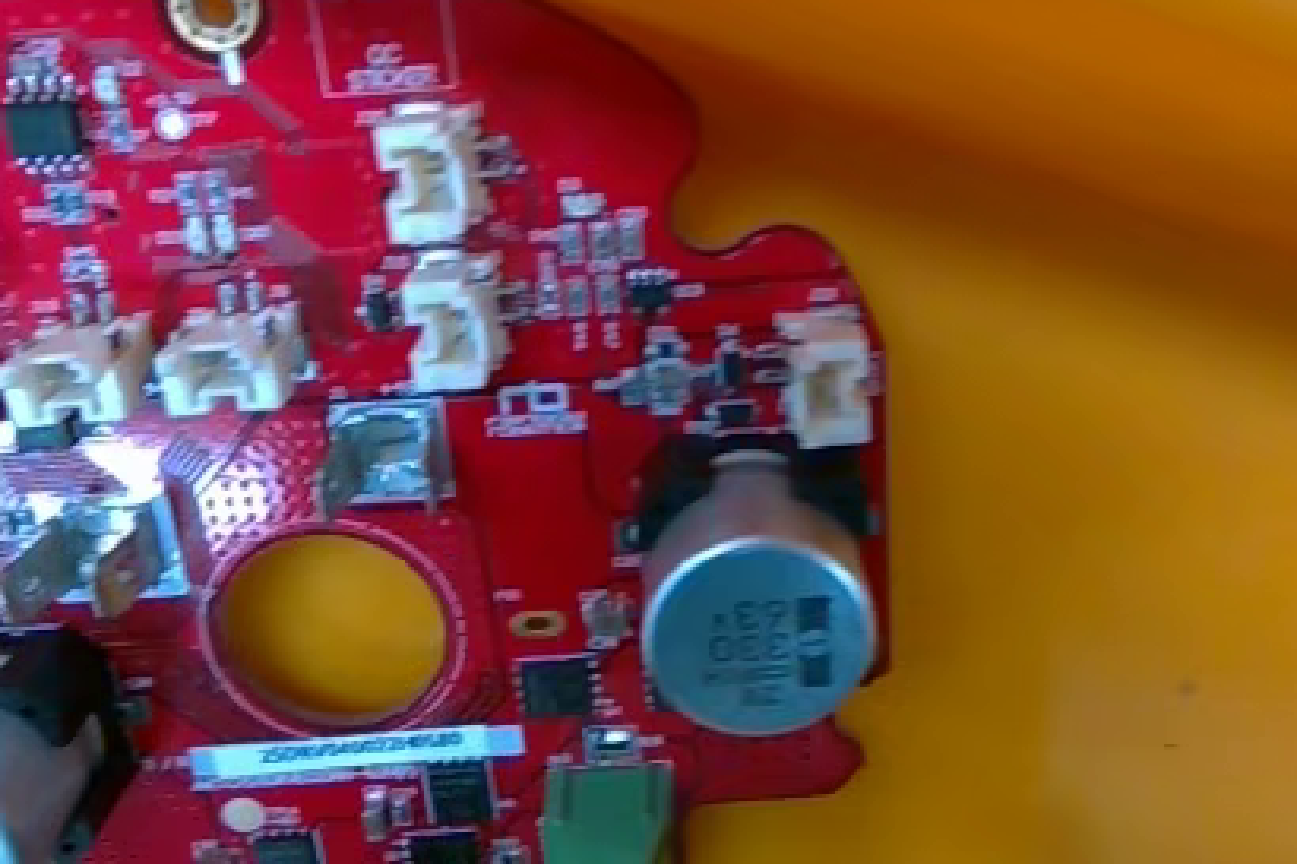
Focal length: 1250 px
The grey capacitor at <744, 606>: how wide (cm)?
1.7 cm.
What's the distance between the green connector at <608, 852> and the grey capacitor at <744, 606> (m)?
0.030 m.
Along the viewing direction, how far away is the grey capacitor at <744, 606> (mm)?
85 mm.
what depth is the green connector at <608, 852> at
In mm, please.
100 mm.
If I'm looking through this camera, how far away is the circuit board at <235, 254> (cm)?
9.1 cm.
